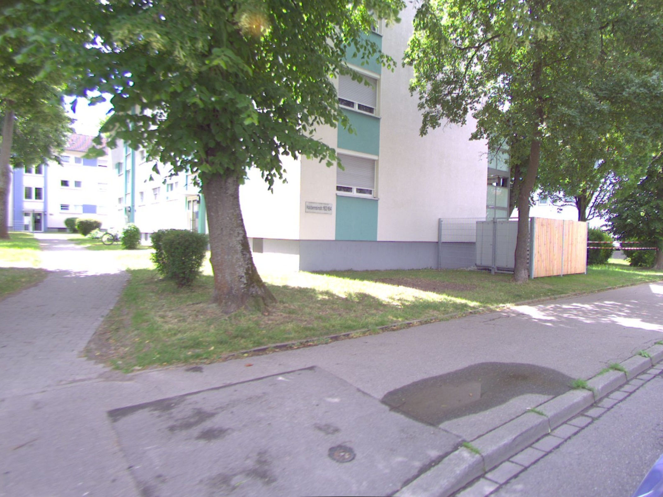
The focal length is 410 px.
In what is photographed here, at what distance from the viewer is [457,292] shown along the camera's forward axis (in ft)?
30.9

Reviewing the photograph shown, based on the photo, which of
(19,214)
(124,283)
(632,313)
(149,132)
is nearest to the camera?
(149,132)

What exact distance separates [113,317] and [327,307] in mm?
3324

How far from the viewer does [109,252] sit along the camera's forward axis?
649 inches

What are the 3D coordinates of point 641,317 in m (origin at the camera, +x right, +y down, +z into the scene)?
(6.10, 1.29, 7.82)

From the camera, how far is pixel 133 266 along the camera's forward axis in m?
12.3

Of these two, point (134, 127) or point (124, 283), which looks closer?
point (134, 127)

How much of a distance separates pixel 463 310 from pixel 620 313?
338 cm

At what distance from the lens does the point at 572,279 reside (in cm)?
1282

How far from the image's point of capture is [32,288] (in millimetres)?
8522

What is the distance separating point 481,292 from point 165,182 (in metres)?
7.19

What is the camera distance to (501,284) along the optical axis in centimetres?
1098

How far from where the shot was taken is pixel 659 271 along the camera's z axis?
683 inches

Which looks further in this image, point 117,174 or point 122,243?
point 117,174

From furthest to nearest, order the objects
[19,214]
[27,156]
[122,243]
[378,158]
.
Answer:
[19,214] > [27,156] > [122,243] > [378,158]

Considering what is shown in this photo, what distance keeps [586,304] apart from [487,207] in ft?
30.0

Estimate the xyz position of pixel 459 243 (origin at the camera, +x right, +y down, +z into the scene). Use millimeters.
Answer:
(5267, -198, 16679)

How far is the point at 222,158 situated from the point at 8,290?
5774 mm

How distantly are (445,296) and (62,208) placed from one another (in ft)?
168

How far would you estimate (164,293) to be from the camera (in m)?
8.09

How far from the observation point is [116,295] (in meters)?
8.29

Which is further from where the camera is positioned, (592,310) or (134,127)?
(592,310)

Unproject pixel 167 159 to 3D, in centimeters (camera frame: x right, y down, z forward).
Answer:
(-205, -108, 526)
